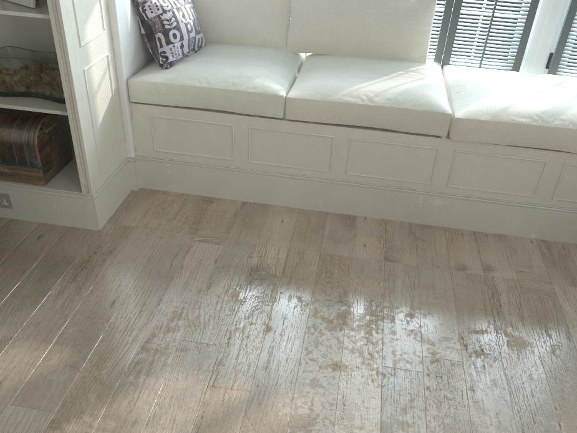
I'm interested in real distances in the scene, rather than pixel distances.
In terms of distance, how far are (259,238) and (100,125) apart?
910 mm

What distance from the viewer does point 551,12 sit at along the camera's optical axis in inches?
117

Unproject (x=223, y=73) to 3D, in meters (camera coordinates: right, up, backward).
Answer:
(-0.32, 0.71, -2.73)

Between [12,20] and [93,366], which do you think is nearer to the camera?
[93,366]

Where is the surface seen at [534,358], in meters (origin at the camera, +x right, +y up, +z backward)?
(0.95, -0.55, -2.13)

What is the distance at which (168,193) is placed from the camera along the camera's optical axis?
9.83 feet

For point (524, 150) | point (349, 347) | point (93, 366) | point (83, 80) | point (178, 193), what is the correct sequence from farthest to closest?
1. point (178, 193)
2. point (524, 150)
3. point (83, 80)
4. point (349, 347)
5. point (93, 366)

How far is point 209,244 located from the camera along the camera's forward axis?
8.62 feet

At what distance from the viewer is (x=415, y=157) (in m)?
2.69

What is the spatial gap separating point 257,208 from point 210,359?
106cm

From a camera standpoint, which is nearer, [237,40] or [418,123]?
[418,123]

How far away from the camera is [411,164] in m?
2.71

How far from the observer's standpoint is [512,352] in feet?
7.04

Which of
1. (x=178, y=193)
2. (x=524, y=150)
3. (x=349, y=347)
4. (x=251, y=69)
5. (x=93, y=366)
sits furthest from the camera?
(x=178, y=193)

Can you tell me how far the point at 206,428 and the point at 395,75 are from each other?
76.0 inches

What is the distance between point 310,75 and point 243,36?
0.54m

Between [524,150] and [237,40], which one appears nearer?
[524,150]

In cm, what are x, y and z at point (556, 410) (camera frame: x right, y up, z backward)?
(94, -68, -192)

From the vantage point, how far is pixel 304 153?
277 cm

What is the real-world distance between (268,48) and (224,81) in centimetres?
54

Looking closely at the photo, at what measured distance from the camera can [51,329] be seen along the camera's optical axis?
83.6 inches

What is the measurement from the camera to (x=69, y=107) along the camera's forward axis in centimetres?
235

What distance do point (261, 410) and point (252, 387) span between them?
0.33 feet
